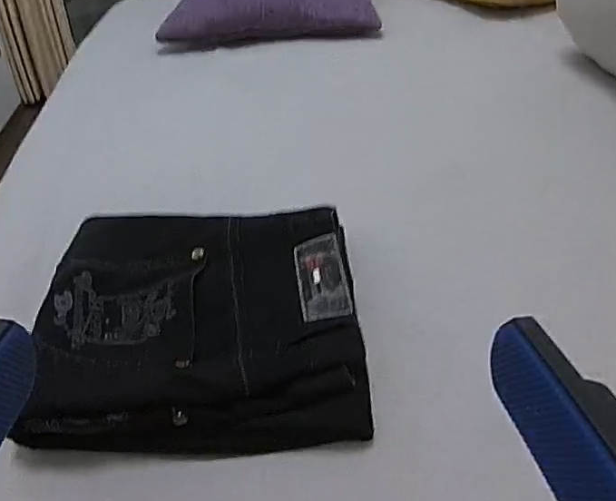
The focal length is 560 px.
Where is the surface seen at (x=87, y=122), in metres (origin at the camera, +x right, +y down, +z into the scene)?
(-0.353, -0.197, 0.838)

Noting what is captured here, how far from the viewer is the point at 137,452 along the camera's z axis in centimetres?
37.7

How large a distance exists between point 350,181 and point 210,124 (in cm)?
26.1

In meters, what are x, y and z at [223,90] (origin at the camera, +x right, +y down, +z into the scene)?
(-0.139, -0.263, 0.898)

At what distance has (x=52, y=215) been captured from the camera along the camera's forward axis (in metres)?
0.624

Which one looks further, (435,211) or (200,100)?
(200,100)

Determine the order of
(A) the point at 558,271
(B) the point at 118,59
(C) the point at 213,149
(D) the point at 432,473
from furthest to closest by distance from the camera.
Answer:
(B) the point at 118,59, (C) the point at 213,149, (A) the point at 558,271, (D) the point at 432,473

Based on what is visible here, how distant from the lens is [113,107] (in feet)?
2.872

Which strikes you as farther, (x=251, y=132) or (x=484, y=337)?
(x=251, y=132)

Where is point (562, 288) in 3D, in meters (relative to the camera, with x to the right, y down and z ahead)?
(0.231, 0.041, 0.478)

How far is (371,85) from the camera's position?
0.866 meters

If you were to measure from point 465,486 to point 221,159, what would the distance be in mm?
507

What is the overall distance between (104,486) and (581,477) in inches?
13.74

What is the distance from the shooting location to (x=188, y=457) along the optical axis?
374 mm

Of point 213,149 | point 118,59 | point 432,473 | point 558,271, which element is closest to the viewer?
point 432,473

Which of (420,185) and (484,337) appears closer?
(484,337)

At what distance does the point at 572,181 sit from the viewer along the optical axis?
60.7cm

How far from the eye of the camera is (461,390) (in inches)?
15.95

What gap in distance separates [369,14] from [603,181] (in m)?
0.625

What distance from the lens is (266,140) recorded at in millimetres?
744

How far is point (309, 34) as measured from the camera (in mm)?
1058

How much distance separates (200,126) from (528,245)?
0.490 meters

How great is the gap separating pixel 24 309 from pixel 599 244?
567mm
